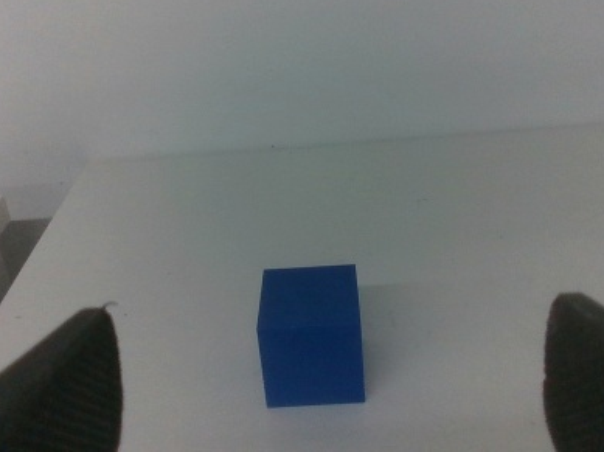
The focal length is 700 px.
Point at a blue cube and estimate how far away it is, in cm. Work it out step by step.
Location: (312, 336)
Endpoints: (305, 268), (314, 405)
Span in the image = sqrt((314 - 305)^2 + (405 - 268)^2) = 137 px
Real span ≈ 6.9 cm
Distance = focal length * real span / span in the image = 700 * 6.9 / 137 = 35.3 cm
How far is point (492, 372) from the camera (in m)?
0.37
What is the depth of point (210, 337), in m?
0.41
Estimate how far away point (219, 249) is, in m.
0.50
